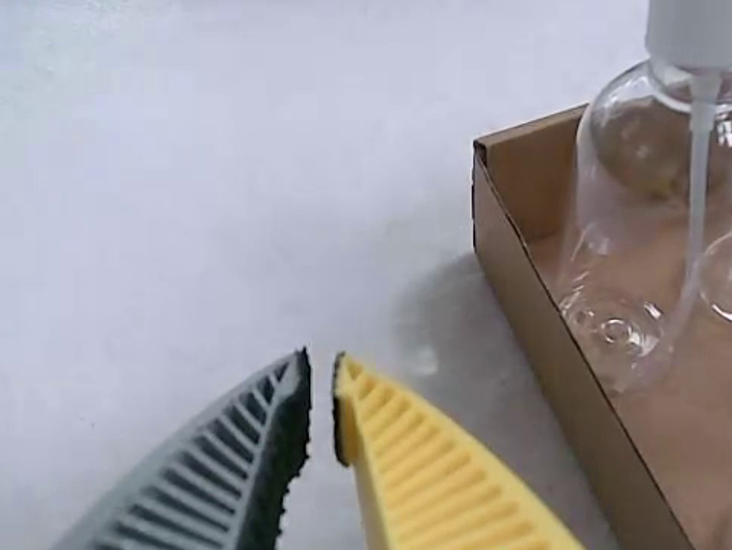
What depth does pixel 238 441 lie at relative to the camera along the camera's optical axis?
0.348ft

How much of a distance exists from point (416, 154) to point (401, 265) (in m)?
0.06

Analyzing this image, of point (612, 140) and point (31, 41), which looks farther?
point (31, 41)

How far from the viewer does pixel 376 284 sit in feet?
0.79

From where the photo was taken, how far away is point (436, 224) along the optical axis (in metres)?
0.25

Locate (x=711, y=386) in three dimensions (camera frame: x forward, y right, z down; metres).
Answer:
(0.212, 0.106, 0.034)

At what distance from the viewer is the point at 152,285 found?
25.1 cm

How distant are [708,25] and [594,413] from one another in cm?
9.0

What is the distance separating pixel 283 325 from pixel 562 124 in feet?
0.36

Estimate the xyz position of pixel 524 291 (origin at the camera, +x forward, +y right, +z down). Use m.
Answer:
(0.195, 0.045, 0.005)

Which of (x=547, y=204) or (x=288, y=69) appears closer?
(x=547, y=204)

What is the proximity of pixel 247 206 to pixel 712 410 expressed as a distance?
177mm

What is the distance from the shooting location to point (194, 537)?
0.290 ft

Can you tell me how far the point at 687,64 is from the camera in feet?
0.41

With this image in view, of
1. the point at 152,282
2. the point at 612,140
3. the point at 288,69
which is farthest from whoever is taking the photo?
the point at 288,69

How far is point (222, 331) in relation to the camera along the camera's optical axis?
23.5 centimetres

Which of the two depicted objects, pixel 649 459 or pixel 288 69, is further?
pixel 288 69

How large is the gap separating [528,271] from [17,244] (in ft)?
0.66

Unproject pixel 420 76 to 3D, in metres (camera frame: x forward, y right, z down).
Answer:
(0.306, 0.024, -0.088)

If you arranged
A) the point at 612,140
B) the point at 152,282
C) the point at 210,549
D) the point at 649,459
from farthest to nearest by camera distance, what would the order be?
the point at 152,282 > the point at 649,459 > the point at 612,140 > the point at 210,549

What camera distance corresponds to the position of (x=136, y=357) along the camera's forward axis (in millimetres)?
233

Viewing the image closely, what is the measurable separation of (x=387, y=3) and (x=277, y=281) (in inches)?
6.86

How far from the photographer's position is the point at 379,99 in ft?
0.98
